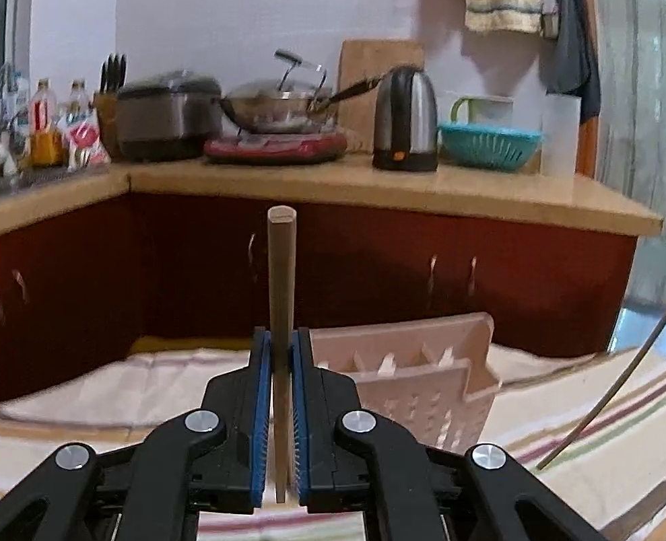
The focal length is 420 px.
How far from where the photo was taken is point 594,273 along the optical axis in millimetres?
674

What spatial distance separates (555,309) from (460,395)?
519 mm

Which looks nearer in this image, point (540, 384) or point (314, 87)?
point (540, 384)

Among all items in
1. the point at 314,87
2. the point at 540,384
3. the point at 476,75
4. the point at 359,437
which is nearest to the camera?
the point at 359,437

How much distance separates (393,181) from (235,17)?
3.053 ft

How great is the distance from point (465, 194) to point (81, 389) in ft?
2.175

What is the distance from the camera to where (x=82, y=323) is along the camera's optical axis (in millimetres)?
761

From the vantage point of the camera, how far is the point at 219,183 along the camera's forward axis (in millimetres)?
799

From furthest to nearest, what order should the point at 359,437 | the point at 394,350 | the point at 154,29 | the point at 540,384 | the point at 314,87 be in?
the point at 154,29
the point at 314,87
the point at 540,384
the point at 394,350
the point at 359,437

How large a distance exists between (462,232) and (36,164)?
1155 millimetres

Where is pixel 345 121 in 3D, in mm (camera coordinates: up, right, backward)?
(436, 42, -1169)

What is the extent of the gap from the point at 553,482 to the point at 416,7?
4.056 feet

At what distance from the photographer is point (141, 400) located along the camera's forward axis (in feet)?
1.487

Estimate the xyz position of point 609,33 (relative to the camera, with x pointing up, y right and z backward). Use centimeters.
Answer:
(82.9, 106.4, -109.3)

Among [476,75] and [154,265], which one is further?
[476,75]

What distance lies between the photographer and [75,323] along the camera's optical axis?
0.741 m

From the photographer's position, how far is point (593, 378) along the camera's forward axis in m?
0.490

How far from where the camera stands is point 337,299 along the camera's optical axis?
0.822 meters

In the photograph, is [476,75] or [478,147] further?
[476,75]

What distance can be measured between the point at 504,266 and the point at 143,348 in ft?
2.062

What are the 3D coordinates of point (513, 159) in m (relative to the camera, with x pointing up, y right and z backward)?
(0.261, 0.449, -0.928)

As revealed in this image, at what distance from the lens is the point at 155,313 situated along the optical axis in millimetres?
983

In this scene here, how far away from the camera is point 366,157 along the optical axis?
3.517ft
